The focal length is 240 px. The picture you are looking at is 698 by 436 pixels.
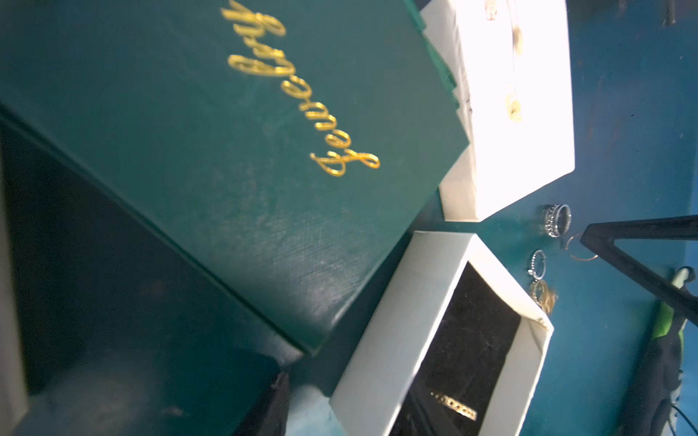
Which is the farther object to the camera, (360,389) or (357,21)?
(360,389)

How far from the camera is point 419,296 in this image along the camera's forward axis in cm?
9.5

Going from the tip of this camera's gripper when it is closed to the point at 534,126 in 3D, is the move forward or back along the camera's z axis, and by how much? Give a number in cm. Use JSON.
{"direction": "forward", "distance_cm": 2.1}

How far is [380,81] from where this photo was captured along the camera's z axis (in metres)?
0.07

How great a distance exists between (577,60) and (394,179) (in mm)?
205

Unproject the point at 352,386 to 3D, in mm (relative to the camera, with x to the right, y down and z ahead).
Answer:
(3, 60, 100)

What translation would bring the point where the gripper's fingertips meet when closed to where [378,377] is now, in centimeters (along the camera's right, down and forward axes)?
(1.2, 0.0, -0.5)

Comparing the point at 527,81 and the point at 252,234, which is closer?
the point at 252,234

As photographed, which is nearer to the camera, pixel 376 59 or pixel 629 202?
pixel 376 59

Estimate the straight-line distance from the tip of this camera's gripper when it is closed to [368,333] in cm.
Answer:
1.7

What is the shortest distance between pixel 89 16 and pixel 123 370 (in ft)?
0.28

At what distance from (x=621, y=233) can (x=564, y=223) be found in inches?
1.14

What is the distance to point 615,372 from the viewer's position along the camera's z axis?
26.1cm

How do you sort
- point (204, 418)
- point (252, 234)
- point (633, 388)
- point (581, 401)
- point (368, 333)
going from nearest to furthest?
point (252, 234) → point (204, 418) → point (368, 333) → point (581, 401) → point (633, 388)

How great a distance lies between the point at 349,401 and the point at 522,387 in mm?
91

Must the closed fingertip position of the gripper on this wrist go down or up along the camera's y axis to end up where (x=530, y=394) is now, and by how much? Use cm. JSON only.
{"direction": "down", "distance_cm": 2.4}

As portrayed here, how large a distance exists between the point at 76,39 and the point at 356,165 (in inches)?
2.19

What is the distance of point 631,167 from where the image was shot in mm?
231

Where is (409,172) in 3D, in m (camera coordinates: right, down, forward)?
(0.019, -0.016, 0.073)

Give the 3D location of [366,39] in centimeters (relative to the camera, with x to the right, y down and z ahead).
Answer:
(0.5, -4.7, 6.4)

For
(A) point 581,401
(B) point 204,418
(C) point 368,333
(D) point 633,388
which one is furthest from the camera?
(D) point 633,388

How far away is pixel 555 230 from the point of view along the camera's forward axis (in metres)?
0.17

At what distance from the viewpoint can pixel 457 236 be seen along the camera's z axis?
96 millimetres

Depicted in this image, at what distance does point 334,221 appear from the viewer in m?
0.06

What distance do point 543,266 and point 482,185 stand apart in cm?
11.8

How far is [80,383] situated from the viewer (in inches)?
2.73

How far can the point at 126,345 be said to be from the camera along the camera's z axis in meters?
0.07
